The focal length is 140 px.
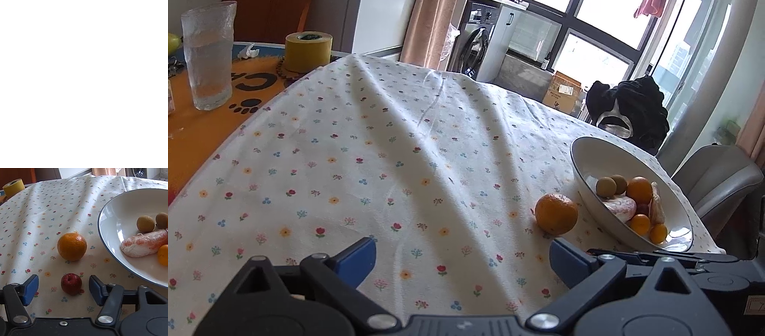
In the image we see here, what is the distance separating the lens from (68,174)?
36.22 inches

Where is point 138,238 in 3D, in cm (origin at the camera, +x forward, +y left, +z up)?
(16.9, -6.7, 1.6)

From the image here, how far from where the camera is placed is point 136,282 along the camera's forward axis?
0.518 ft

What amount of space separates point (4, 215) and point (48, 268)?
0.827ft

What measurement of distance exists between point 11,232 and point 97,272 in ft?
0.685

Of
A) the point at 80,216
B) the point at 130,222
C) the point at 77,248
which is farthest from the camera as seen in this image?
the point at 80,216

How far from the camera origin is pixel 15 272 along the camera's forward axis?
18.4 centimetres

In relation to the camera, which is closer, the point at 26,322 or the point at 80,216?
the point at 26,322

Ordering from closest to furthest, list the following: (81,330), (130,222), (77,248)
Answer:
1. (81,330)
2. (77,248)
3. (130,222)

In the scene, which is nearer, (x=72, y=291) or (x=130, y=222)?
(x=72, y=291)

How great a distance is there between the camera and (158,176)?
2.045 metres

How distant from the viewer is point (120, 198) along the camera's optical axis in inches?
8.84

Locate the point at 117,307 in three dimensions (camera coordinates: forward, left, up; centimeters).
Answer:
(7.0, -1.8, -2.9)

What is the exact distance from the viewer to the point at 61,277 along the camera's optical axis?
0.595 ft

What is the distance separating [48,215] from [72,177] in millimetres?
806

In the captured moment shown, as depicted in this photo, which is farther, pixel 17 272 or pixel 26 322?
pixel 17 272

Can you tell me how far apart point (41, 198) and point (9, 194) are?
172mm

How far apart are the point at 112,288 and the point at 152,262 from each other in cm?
9.8

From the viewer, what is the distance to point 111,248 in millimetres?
157

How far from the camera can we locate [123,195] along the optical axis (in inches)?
8.92

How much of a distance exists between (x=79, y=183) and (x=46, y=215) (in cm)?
18.3

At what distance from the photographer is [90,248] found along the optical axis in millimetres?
207

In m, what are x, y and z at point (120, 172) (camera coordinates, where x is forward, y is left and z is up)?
(1.302, -0.402, 0.804)
